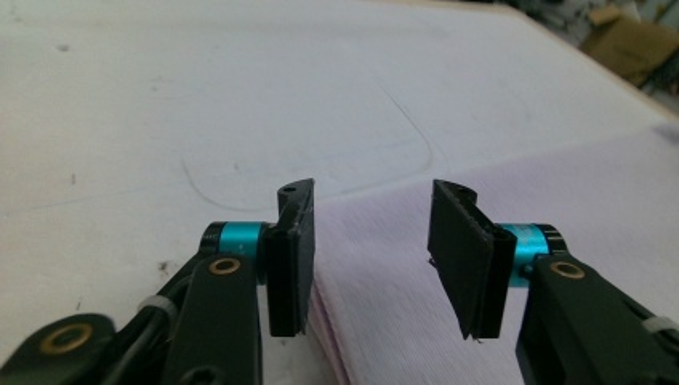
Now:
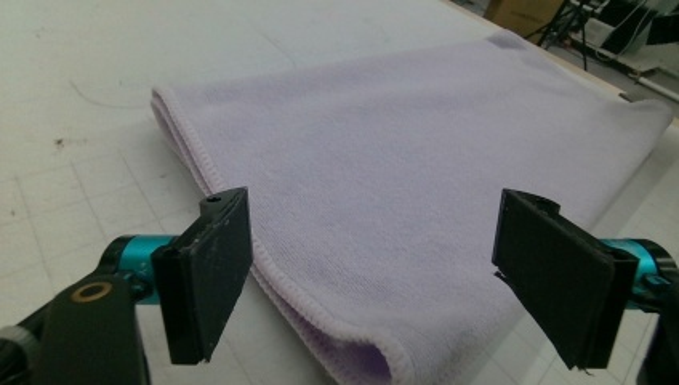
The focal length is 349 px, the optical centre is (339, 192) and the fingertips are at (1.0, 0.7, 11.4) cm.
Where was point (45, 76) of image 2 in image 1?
[157, 151]
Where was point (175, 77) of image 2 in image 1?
[297, 162]
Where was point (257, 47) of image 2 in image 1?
[386, 118]
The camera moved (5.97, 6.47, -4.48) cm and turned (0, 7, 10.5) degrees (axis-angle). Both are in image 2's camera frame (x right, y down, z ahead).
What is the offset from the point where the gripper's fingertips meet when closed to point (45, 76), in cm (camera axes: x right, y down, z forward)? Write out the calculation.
Same point in image 1: (157, 151)
Lens distortion: small
Corrected for the turn = (157, 151) rotated by (0, -7, -10.5) degrees = (94, 188)
Disparity in y = 188 - 76 = 112 px
Pixels from centre = 188 - 192 = -4 px
Depth = (focal length * move down - pixels from centre * move ahead) / disparity = (349 * 6.47 - (-4) * (-4.48)) / 112 = (2258.03 - 17.92) / 112 = 2240.11 / 112 = 20.0 cm
Right of the camera ≈ -17.1 cm
Down from the camera ≈ -6.7 cm
Offset = (right, down, depth) - fingertips = (-17.1, -6.7, 20.0) - (1.0, 0.7, 11.4) = (-18.1, -7.4, 8.6) cm
Would closing now pinch that exact spot? no
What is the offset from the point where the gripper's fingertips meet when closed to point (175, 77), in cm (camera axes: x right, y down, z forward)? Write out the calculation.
Same point in image 1: (297, 162)
Lens distortion: small
Corrected for the turn = (297, 162) rotated by (0, -7, -10.5) degrees = (248, 174)
Disparity in y = 174 - 77 = 97 px
Pixels from centre = 174 - 192 = -18 px
Depth = (focal length * move down - pixels from centre * move ahead) / disparity = (349 * 6.47 - (-18) * (-4.48)) / 97 = (2258.03 - 80.64) / 97 = 2177.39 / 97 = 22.4 cm
Right of the camera = (x - centre x) * depth / focal length = (175 - 339) * 22.4 / 349 = -10.5 cm
Down from the camera = (y - centre y) * depth / focal length = (77 - 192) * 22.4 / 349 = -7.4 cm
Offset = (right, down, depth) - fingertips = (-10.5, -7.4, 22.4) - (1.0, 0.7, 11.4) = (-11.5, -8.1, 11.0) cm
Would closing now pinch that exact spot? no
